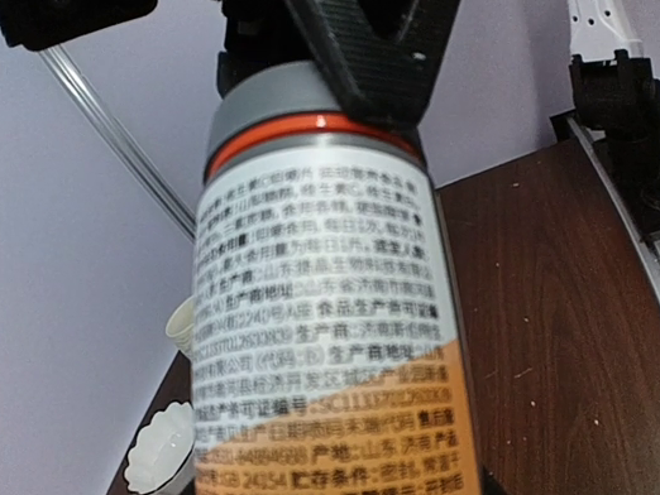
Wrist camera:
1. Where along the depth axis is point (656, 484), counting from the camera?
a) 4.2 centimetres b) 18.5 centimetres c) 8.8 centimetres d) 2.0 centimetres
b
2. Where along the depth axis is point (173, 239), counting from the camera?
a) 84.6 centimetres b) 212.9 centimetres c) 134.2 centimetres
a
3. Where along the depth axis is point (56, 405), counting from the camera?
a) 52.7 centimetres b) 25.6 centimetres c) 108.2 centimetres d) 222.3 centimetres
a
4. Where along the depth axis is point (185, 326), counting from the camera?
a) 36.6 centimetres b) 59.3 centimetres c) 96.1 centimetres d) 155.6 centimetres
b
